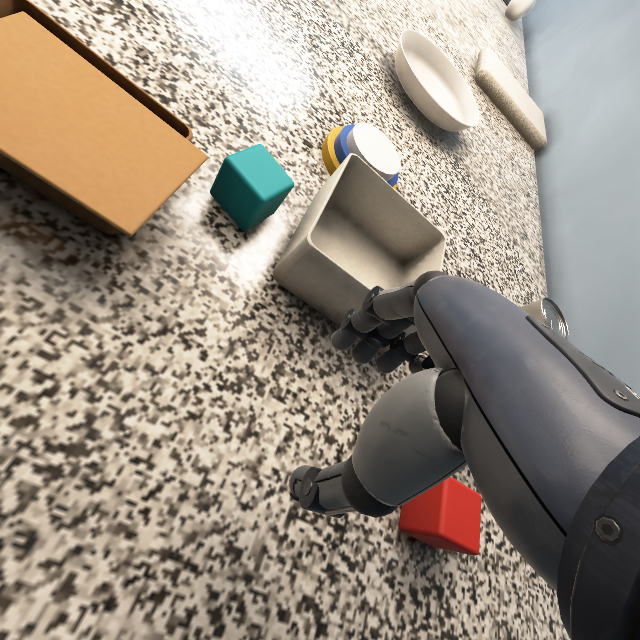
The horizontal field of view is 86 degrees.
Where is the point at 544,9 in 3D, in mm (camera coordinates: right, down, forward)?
(1100, -1521, 1669)

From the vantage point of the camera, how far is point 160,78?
34.2 cm

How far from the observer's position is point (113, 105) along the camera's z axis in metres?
0.237

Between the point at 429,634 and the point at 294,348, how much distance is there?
0.881 ft

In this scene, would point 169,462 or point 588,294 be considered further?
point 588,294

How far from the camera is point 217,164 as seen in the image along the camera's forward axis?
34.3 cm

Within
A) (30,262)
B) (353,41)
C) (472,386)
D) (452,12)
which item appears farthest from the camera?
(452,12)

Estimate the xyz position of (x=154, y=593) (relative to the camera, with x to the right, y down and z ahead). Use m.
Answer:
(-0.098, 0.162, 0.202)

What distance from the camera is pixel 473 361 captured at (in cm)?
9.0

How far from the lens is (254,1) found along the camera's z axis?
48.3 centimetres

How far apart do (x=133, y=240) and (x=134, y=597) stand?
0.782 feet

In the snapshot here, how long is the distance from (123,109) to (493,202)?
27.10 inches

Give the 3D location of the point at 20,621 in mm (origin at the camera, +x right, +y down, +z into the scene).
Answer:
(-150, 151, 171)

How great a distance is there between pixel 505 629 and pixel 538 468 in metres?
0.410

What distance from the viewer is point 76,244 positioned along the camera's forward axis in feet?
0.807

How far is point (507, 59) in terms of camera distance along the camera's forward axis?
127.7cm

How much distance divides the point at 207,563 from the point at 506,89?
1220 millimetres

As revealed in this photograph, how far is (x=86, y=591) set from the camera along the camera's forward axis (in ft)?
0.614

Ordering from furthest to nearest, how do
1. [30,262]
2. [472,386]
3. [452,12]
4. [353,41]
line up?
[452,12]
[353,41]
[30,262]
[472,386]

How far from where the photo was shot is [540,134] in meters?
0.980

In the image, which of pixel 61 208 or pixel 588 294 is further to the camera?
pixel 588 294

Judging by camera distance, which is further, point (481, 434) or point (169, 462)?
point (169, 462)

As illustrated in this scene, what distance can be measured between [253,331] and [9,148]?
191mm
